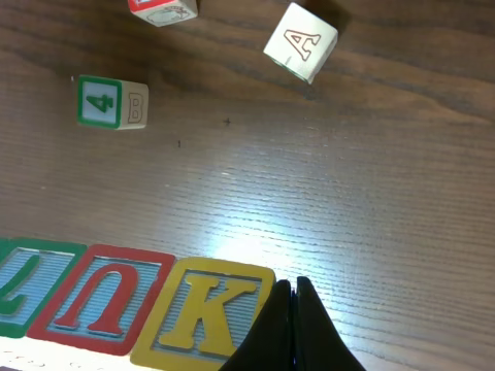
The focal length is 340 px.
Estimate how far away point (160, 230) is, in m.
0.245
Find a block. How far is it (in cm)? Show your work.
Pixel: (299, 47)
Edges: (276, 27), (326, 58)
Size in the image = sqrt((326 - 276)**2 + (58 - 27)**2) = 59 px
Physical size ~ 3.2 cm
Depth = focal length * physical size / size in the image = 340 * 3.2 / 59 = 18.4 cm
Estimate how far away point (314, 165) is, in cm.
22.0
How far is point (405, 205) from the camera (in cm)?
21.6
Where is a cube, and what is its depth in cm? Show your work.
Pixel: (113, 99)
Edges: (109, 127), (115, 79)
Size in the image = sqrt((115 - 109)**2 + (127 - 79)**2) = 48 px
Physical size ~ 2.9 cm
Depth = focal length * physical size / size in the image = 340 * 2.9 / 48 = 20.5 cm
